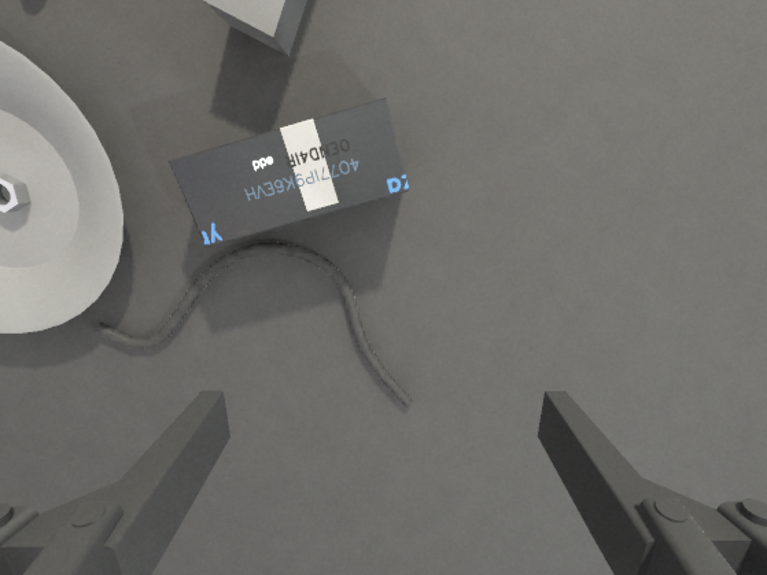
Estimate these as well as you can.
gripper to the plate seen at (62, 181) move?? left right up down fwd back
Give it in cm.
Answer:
16.9 cm left / 5.4 cm up / 13.3 cm forward
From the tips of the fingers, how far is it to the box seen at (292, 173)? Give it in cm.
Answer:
12.0 cm
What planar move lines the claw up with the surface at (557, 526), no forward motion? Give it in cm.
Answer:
13.1 cm right / 20.2 cm down
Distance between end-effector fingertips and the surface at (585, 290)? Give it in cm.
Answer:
18.8 cm
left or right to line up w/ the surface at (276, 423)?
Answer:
left
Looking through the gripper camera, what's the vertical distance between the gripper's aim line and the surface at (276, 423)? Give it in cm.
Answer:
10.1 cm down
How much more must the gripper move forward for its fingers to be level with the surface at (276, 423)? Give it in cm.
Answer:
13.7 cm
